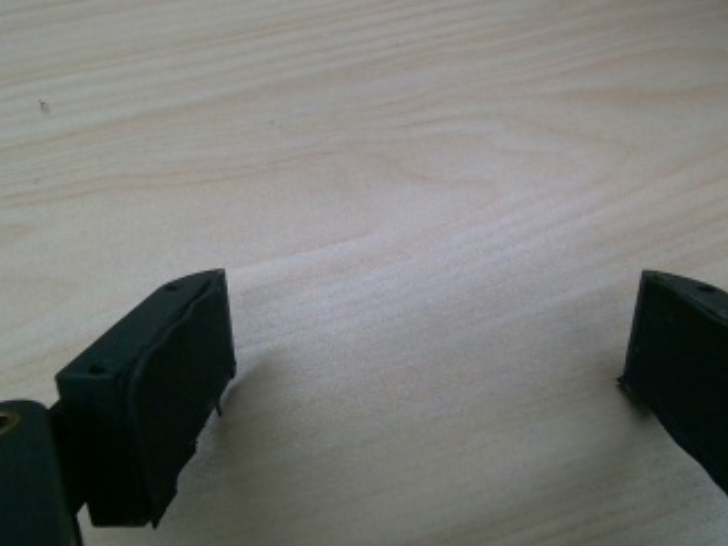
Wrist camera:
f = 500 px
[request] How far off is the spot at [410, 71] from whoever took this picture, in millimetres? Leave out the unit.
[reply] 147
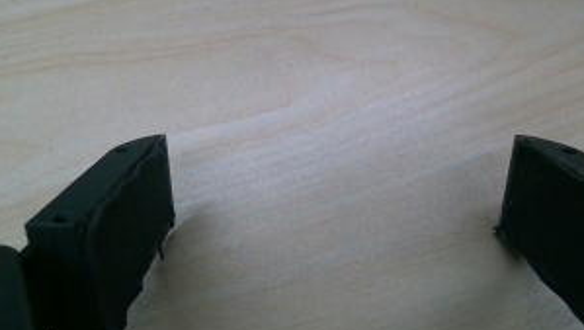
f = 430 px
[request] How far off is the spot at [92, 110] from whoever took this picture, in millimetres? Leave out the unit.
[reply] 124
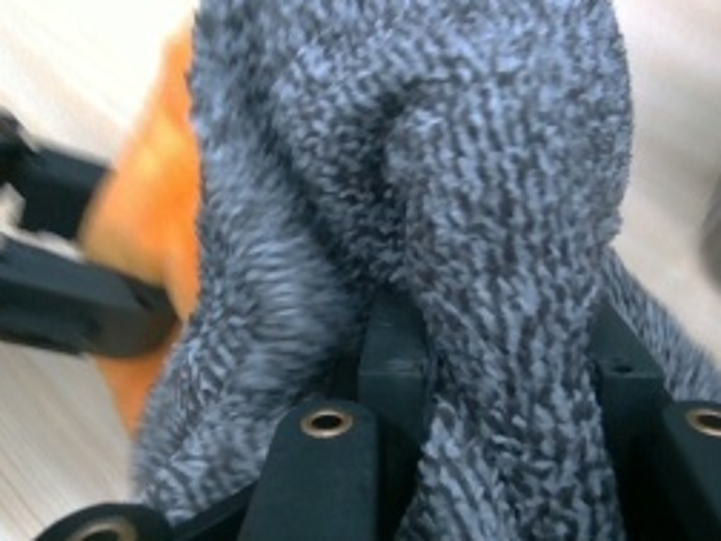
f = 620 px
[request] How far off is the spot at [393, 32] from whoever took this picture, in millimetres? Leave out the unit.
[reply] 81
